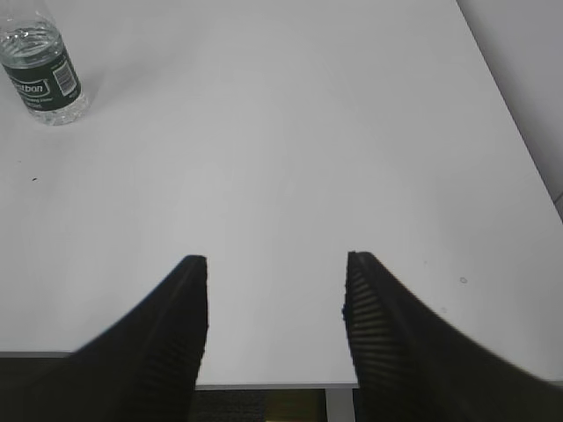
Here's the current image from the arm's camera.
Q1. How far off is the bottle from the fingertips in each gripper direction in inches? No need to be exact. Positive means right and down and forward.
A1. -9, 0, 14

